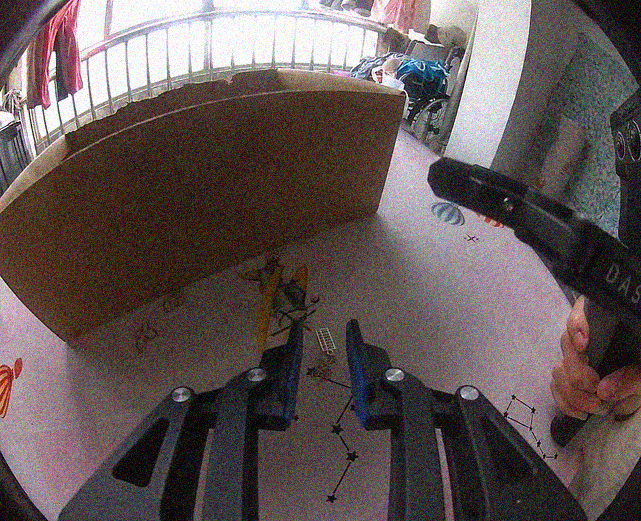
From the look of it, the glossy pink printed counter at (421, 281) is 17.6 cm from the camera.
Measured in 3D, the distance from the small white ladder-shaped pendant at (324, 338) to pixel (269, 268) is 6.4 cm.
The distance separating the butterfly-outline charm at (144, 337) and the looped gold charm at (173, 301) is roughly 3.3 cm.
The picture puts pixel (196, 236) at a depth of 13.1 cm.
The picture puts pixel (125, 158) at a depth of 7.4 cm.
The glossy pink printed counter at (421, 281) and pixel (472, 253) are 8.1 cm apart.
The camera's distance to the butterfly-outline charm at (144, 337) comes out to 12.5 cm.
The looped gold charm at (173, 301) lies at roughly 14.5 cm from the camera.
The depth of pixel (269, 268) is 17.1 cm.
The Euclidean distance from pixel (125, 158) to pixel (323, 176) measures 12.0 cm.
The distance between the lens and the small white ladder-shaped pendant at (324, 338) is 14.1 cm.
